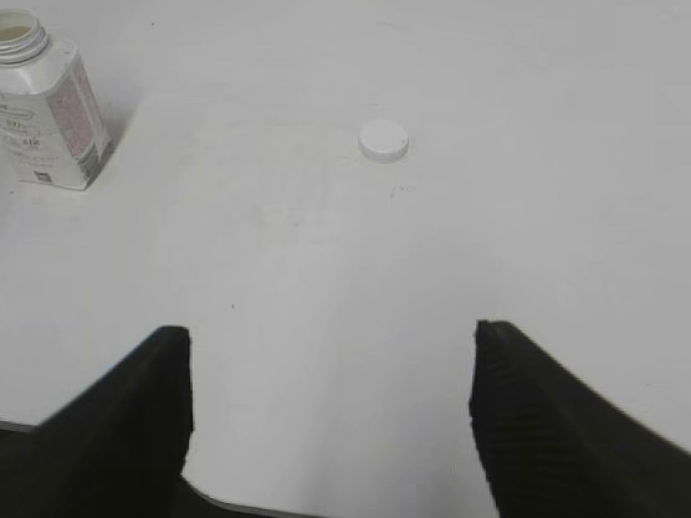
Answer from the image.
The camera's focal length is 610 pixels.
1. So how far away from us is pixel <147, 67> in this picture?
Approx. 535 millimetres
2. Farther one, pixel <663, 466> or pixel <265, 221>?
Pixel <265, 221>
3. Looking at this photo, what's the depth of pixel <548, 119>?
Approx. 505 millimetres
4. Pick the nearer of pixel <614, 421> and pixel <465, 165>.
Pixel <614, 421>
